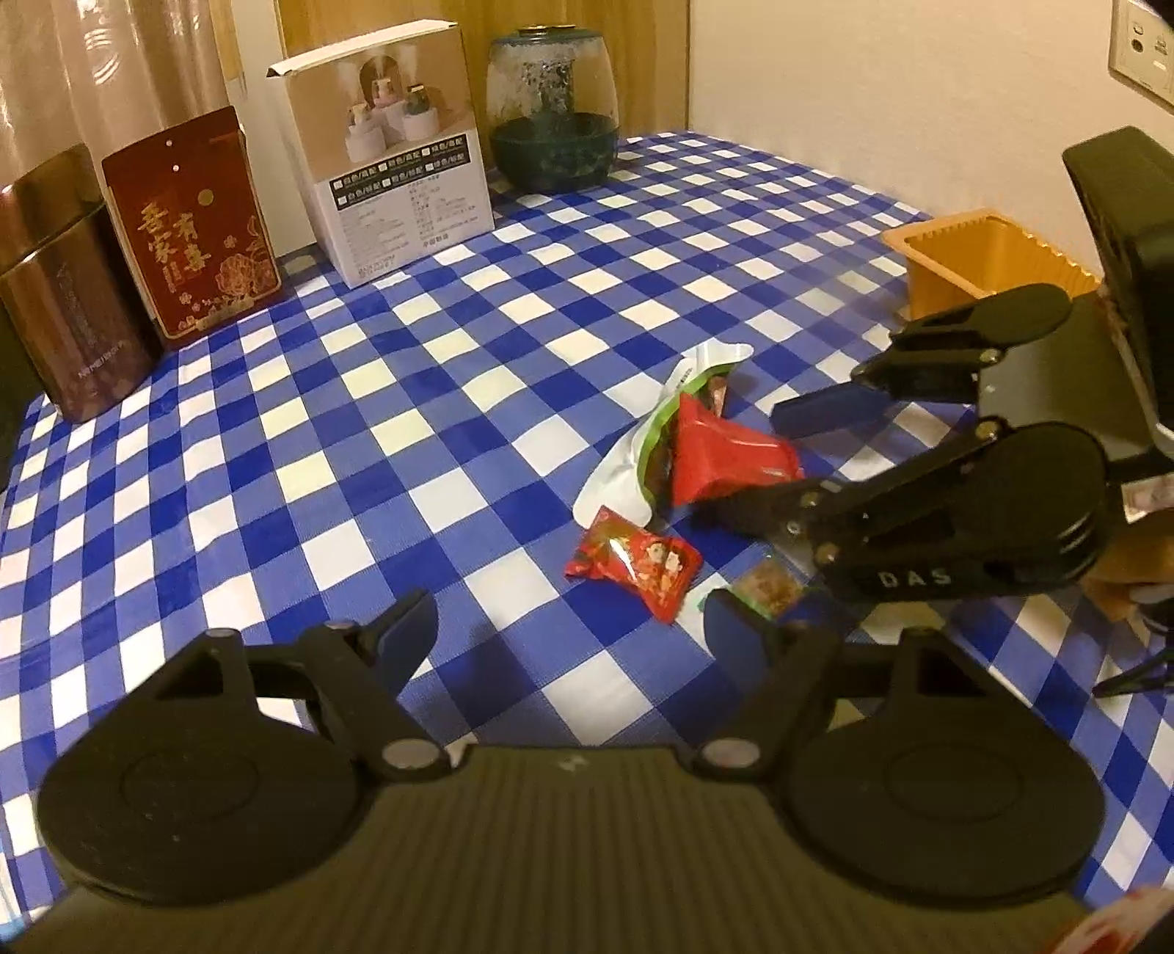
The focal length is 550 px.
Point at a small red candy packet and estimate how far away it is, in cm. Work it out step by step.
Position in the image: (658, 568)
Opposite edges: (583, 537), (687, 588)
Span in pixels = sqrt((687 - 583)^2 + (588 - 537)^2) = 116 px
Actual span ≈ 4.3 cm
Depth = focal length * actual span / span in pixels = 550 * 4.3 / 116 = 20.4 cm
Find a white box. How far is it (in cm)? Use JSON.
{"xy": [376, 111], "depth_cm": 30.5}
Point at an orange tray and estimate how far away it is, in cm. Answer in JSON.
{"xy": [968, 256], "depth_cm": 31.3}
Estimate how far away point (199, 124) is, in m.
0.251
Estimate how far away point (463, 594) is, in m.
0.201
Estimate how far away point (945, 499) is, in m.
0.126
